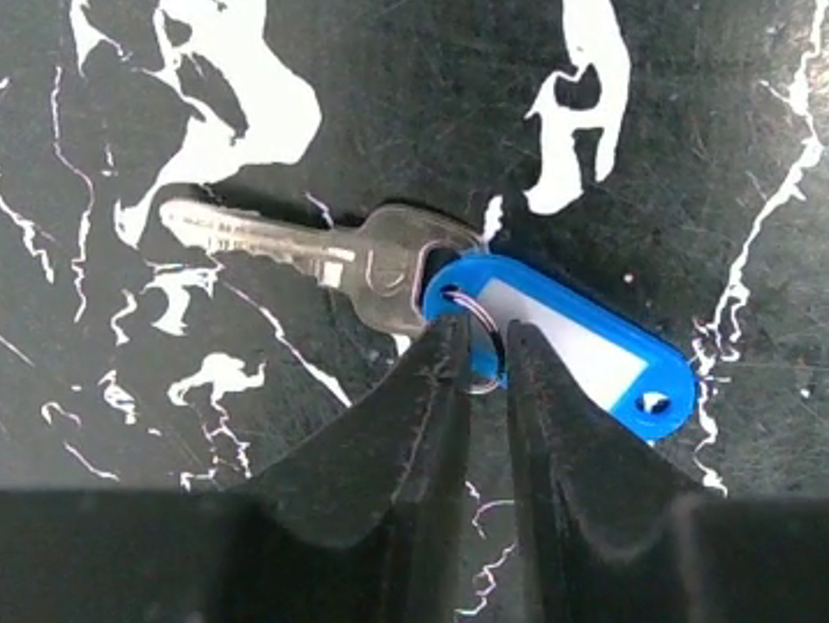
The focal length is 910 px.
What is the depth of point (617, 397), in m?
0.147
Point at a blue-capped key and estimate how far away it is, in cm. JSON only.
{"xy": [631, 371], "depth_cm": 14.4}
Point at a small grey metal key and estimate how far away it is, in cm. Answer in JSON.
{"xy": [371, 262], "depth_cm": 15.1}
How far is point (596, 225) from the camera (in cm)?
14.0
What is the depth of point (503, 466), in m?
0.171
